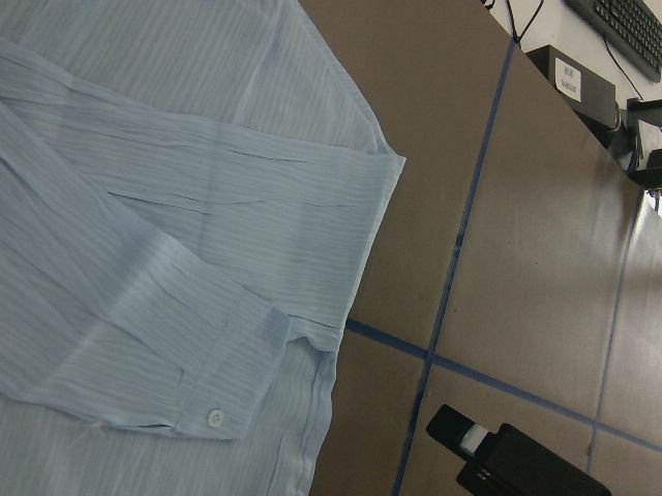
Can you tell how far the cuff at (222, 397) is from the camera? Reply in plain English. From the viewpoint of this photo, the cuff at (222, 397) is 348 mm away.
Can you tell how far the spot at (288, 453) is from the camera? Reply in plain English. From the viewpoint of this photo, the spot at (288, 453) is 383 mm away.
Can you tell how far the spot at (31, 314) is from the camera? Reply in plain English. From the viewpoint of this photo, the spot at (31, 314) is 278 mm away.
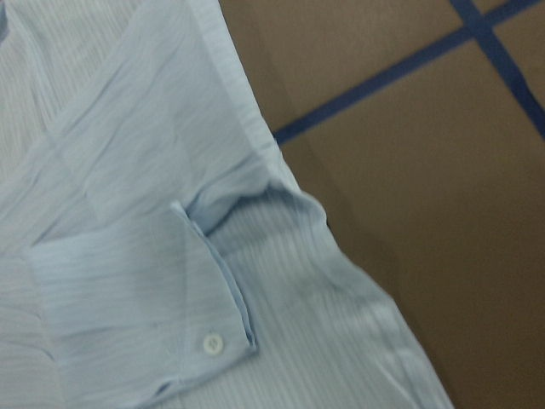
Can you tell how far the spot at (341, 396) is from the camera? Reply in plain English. From the viewpoint of this photo, the spot at (341, 396) is 162 mm away.
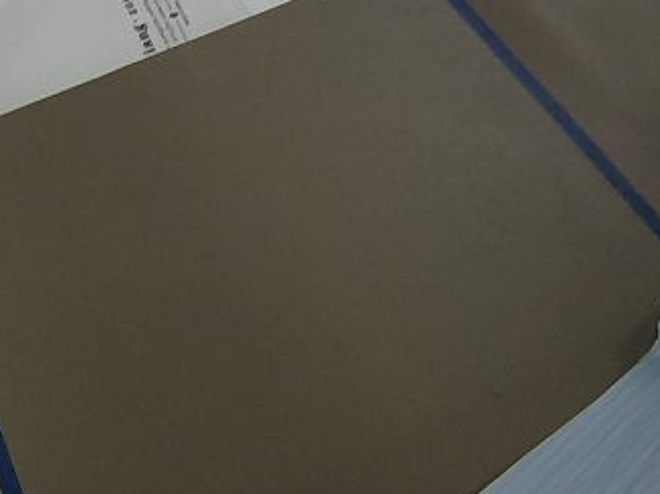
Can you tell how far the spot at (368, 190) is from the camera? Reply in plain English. From the viewpoint of this photo, the spot at (368, 190) is 582 mm away.
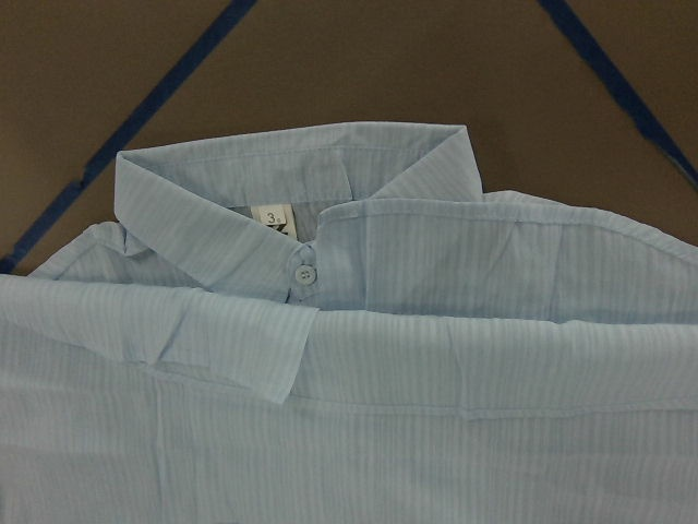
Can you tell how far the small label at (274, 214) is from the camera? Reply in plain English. From the viewpoint of this photo, the small label at (274, 214) is 282 mm away.
